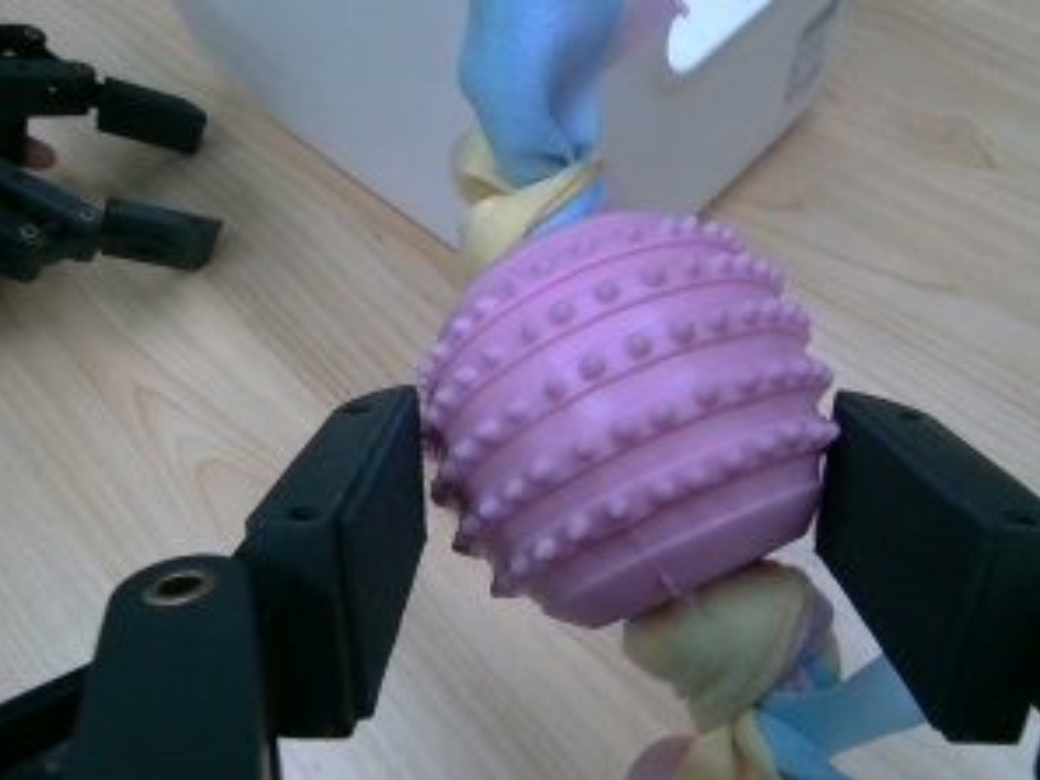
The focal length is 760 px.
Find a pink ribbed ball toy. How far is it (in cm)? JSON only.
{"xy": [621, 383], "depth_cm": 8.6}
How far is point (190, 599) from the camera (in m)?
0.065
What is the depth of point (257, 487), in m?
0.261
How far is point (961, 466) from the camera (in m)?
0.081
